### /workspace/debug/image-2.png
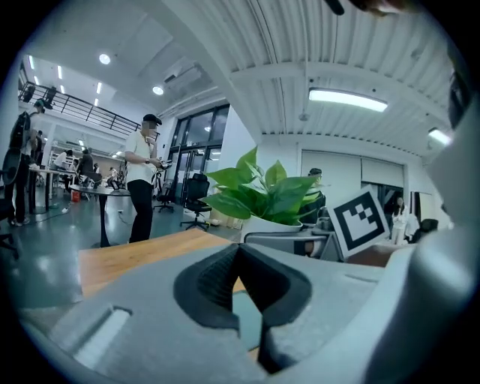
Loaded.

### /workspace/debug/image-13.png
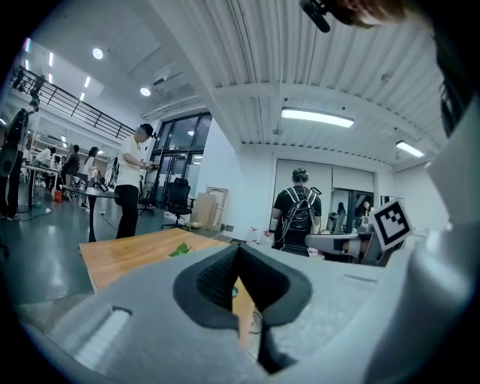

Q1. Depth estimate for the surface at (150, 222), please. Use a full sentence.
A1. The surface at (150, 222) sits 2.40 m from the camera.

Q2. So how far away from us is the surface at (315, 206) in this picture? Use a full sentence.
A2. The surface at (315, 206) is at a depth of 1.07 m.

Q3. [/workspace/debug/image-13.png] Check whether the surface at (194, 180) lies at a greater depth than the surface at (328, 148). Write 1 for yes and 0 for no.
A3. 1

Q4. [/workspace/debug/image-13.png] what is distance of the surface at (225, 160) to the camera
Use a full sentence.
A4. The surface at (225, 160) sits 3.50 m from the camera.

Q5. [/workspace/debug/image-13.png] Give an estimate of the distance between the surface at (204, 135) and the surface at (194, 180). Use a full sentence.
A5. The 3D distance between the surface at (204, 135) and the surface at (194, 180) comes to 1.95 m.

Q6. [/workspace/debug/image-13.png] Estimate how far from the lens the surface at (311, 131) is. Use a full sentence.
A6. In camera coordinates, the surface at (311, 131) has a depth of 2.18 m.

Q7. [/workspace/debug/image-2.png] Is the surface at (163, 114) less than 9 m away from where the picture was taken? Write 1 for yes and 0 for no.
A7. 1

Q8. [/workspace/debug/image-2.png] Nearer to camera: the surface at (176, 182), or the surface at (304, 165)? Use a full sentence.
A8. Comparing the surface at (176, 182) with the surface at (304, 165), the nearer to the camera is the surface at (304, 165).

